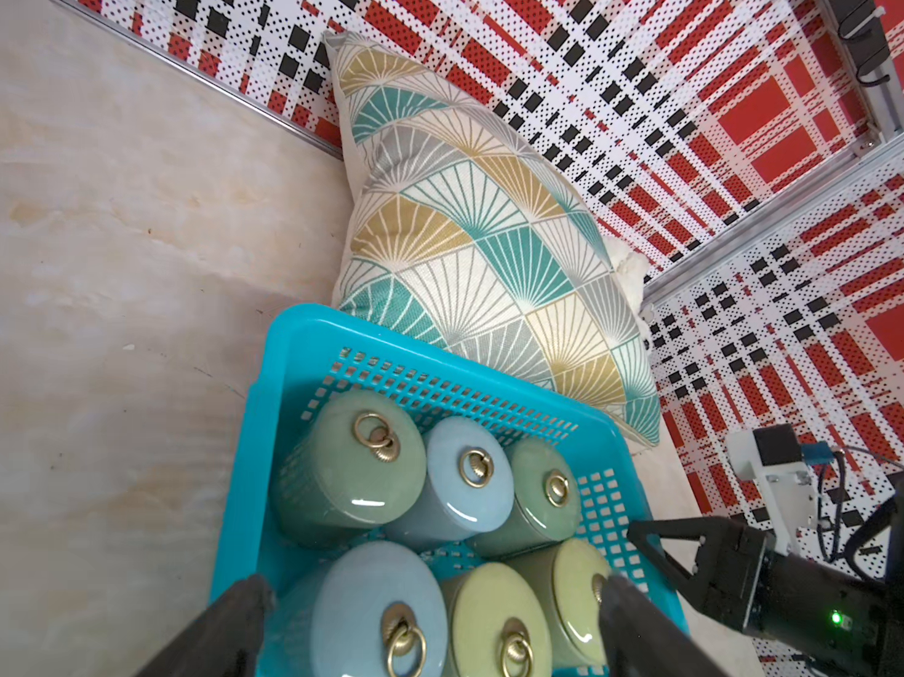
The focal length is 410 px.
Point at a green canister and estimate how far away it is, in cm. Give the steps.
Location: (350, 478)
Opposite edges: (300, 441), (402, 514)
Apparent size = sqrt((402 - 300)^2 + (514 - 441)^2) = 125 px
Real size ≈ 7.2 cm
Depth = focal length * real size / apparent size = 410 * 7.2 / 125 = 23.6 cm
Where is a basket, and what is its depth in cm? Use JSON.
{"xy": [330, 352], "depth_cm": 26.8}
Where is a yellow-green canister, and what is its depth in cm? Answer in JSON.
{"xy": [498, 669], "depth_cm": 23.2}
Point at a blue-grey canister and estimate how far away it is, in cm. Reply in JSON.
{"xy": [465, 500], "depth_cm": 27.7}
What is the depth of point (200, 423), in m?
0.29
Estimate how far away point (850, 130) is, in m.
0.64
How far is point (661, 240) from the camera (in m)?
0.79
